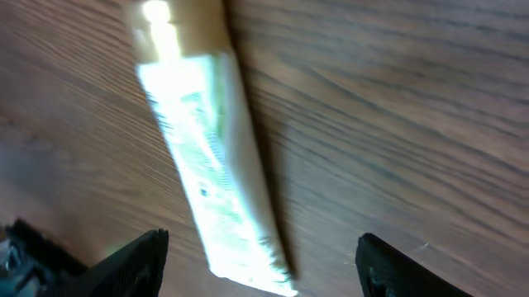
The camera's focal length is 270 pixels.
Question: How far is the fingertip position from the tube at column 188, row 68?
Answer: around 87 mm

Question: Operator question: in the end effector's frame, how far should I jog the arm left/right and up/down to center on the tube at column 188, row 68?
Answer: 36 mm left, 52 mm up

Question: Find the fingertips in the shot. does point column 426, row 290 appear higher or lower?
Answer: lower

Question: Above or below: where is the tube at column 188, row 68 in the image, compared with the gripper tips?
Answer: above

